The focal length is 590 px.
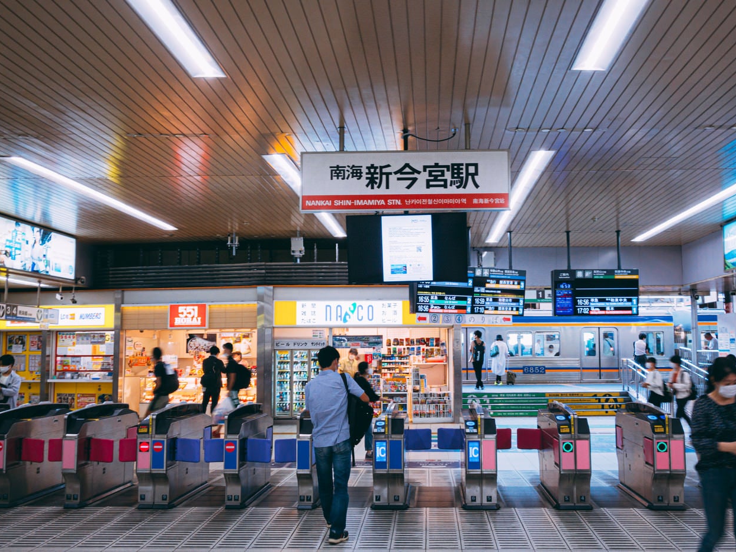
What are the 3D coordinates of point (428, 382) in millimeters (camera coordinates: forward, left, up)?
(13150, -1368, -2404)

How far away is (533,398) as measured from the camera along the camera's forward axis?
47.3 ft

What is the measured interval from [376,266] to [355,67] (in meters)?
2.25

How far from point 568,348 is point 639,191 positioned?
10.5 meters

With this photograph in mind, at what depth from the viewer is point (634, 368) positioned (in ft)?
51.8

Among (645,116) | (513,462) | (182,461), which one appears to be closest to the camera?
(645,116)

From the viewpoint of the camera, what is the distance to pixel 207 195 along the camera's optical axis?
9.21 meters

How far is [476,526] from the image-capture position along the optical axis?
576 cm

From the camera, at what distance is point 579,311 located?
418 inches

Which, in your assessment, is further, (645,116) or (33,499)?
(33,499)

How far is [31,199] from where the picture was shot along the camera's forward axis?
911 centimetres

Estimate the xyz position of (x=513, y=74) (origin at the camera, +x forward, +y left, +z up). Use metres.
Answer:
(4.96, -1.25, 1.72)

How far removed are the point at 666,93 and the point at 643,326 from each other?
1481 centimetres

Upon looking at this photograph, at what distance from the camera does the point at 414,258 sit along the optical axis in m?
6.36

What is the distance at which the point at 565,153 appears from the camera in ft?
23.2

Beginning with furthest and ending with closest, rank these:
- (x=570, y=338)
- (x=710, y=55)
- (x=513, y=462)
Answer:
(x=570, y=338)
(x=513, y=462)
(x=710, y=55)

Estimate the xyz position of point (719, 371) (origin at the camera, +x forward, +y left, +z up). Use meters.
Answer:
(3.80, -2.36, -0.64)

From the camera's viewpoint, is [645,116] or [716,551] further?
[645,116]

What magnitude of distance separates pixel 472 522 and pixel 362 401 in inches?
69.7

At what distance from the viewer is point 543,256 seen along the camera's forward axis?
45.2 feet

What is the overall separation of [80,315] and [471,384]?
10.3m

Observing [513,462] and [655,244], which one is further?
[655,244]

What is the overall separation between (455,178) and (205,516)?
440 cm
